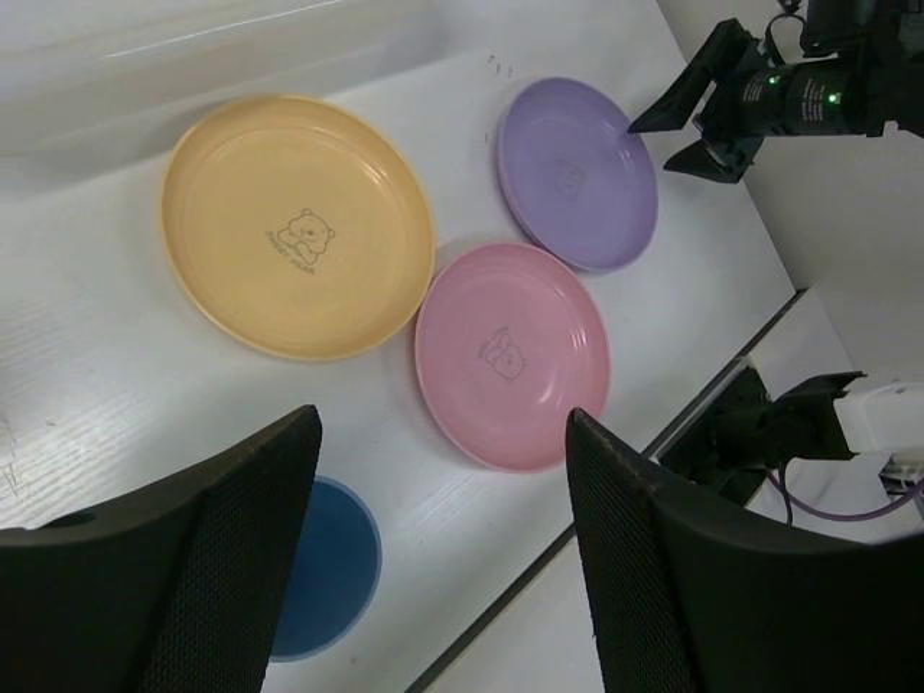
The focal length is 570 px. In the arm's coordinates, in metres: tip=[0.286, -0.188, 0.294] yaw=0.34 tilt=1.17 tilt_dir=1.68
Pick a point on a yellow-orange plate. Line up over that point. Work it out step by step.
Yellow-orange plate: pixel (299, 241)
Where the gripper would land: (258, 454)
Offset right in the image ≈ 0.014 m
Offset up in the image ≈ 0.157 m
Image right, in the arm's axes = (cos(yaw), sin(yaw)) = (cos(0.34), sin(0.34)) = (0.943, 0.333)
Image up, in the arm's axes = (-sin(yaw), cos(yaw)) = (-0.333, 0.943)
Move = offset right × image right + offset up × image up = 0.014 × (0.943, 0.333) + 0.157 × (-0.333, 0.943) = (-0.039, 0.153) m
Goal = tip + move = (0.286, -0.188) + (-0.039, 0.153) = (0.247, -0.035) m
Length of the move = √((-0.039)² + 0.153²) = 0.158 m
Lined up already (within 0.02 m)? 0.158 ≥ 0.02, so no
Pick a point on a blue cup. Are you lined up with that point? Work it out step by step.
Blue cup: pixel (338, 555)
Where the gripper would land: (258, 454)
Offset right in the image ≈ 0.032 m
Offset up in the image ≈ -0.056 m
Image right, in the arm's axes = (cos(yaw), sin(yaw)) = (cos(0.34), sin(0.34)) = (0.943, 0.333)
Image up, in the arm's axes = (-sin(yaw), cos(yaw)) = (-0.333, 0.943)
Move = offset right × image right + offset up × image up = 0.032 × (0.943, 0.333) + (-0.056) × (-0.333, 0.943) = (0.049, -0.042) m
Goal = tip + move = (0.286, -0.188) + (0.049, -0.042) = (0.335, -0.230) m
Length of the move = √(0.049² + (-0.042)²) = 0.065 m
Lined up (within 0.02 m)? 0.065 ≥ 0.02, so no
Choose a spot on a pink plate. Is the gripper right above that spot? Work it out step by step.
Pink plate: pixel (511, 347)
Where the gripper would land: (258, 454)
Offset right in the image ≈ 0.206 m
Offset up in the image ≈ 0.101 m
Image right, in the arm's axes = (cos(yaw), sin(yaw)) = (cos(0.34), sin(0.34)) = (0.943, 0.333)
Image up, in the arm's axes = (-sin(yaw), cos(yaw)) = (-0.333, 0.943)
Move = offset right × image right + offset up × image up = 0.206 × (0.943, 0.333) + 0.101 × (-0.333, 0.943) = (0.161, 0.164) m
Goal = tip + move = (0.286, -0.188) + (0.161, 0.164) = (0.447, -0.024) m
Length of the move = √(0.161² + 0.164²) = 0.230 m
Lined up (within 0.02 m)? 0.230 ≥ 0.02, so no
